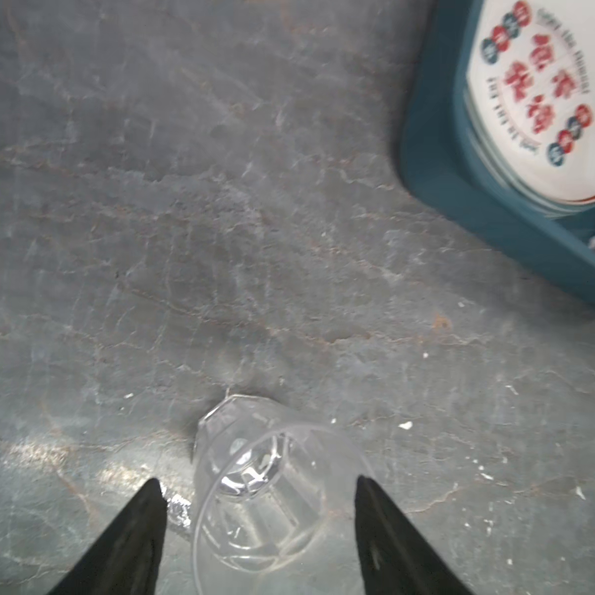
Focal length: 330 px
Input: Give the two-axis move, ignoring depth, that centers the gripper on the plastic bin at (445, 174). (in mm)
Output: 118 to the right and 62 up
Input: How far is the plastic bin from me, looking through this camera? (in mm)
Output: 208
